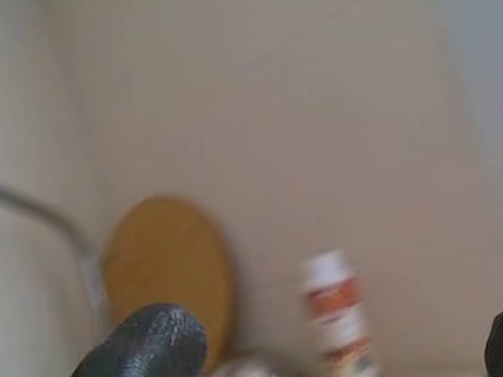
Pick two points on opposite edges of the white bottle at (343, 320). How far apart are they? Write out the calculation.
Actual span: about 5.7 cm
Edges: (313, 328), (364, 315)
Span in the image = sqrt((364 - 313)^2 + (328 - 315)^2) = 53 px
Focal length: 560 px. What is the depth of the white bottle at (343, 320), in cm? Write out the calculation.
Distance = focal length * actual span / span in the image = 560 * 5.7 / 53 = 60.2 cm
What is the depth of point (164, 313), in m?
0.09
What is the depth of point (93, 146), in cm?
88.9
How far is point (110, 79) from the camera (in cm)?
83.9
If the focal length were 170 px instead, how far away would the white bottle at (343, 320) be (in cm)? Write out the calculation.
Distance = focal length * actual span / span in the image = 170 * 5.7 / 53 = 18.3 cm
